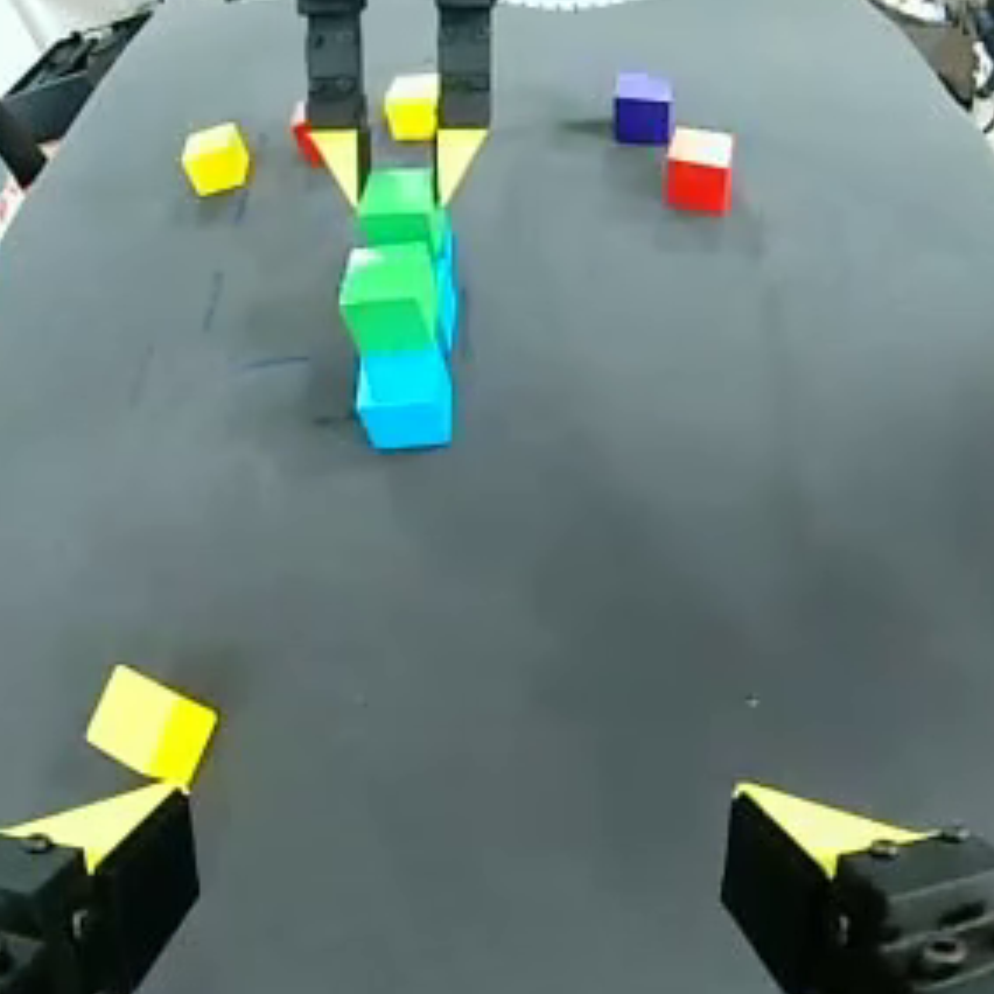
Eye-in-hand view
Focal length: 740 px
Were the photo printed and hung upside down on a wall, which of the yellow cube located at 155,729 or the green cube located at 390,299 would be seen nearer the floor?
the green cube
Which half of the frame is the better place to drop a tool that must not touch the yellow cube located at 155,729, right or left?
right
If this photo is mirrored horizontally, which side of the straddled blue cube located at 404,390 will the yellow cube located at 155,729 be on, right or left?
right
